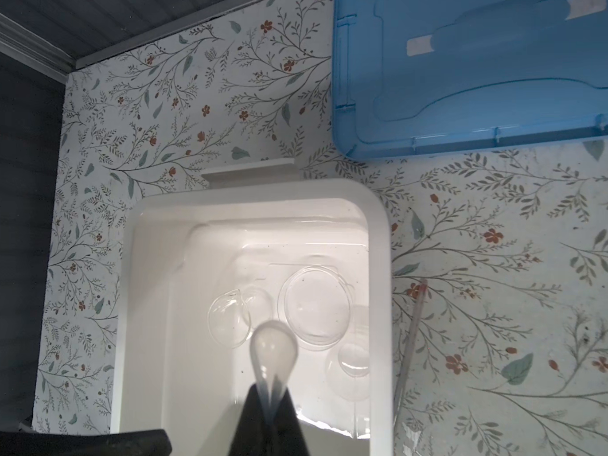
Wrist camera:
the spot at [10, 308] z distance from camera = 53.9 centimeters
the spot at [502, 183] range from camera = 32.5 centimeters
distance from camera to the spot at [423, 96] = 35.2 centimeters
